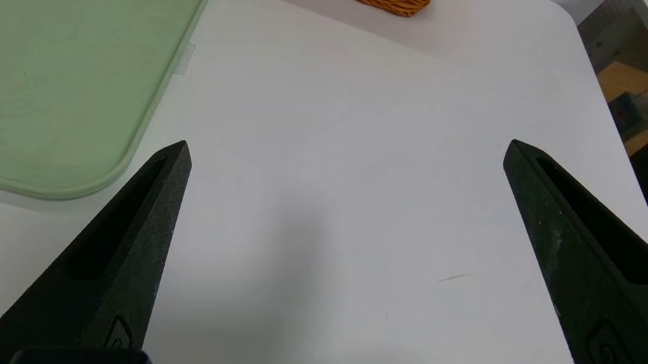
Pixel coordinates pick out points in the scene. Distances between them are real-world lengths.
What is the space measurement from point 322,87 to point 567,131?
0.24 meters

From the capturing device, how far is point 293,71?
11.79 inches

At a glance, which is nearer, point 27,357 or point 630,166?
point 27,357

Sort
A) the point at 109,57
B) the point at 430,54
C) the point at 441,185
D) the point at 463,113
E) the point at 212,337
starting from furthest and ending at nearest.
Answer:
the point at 430,54 → the point at 463,113 → the point at 441,185 → the point at 109,57 → the point at 212,337

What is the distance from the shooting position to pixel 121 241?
0.08 metres

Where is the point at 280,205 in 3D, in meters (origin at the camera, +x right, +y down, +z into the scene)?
(-0.025, 0.014, 0.240)

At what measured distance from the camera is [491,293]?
0.26 meters

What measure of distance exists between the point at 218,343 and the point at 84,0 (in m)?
0.24

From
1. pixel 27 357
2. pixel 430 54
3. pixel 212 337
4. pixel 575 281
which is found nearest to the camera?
pixel 27 357

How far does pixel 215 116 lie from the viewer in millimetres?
256

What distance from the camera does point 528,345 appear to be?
0.823 feet

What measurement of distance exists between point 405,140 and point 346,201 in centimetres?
7.7

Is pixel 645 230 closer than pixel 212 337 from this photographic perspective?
No

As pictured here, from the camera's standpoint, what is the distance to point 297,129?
27.3cm

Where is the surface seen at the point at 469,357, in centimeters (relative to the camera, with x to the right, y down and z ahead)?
(8.1, 9.8, 23.3)

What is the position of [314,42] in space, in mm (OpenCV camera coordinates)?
(-8, -110, 324)

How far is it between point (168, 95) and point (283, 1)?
14.3 centimetres

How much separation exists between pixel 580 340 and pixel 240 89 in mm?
237

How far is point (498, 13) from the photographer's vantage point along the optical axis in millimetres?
454

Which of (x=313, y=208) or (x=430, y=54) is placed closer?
(x=313, y=208)

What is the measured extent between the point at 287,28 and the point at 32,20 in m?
0.17

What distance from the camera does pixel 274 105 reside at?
27.7 centimetres

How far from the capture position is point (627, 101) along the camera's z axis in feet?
4.65
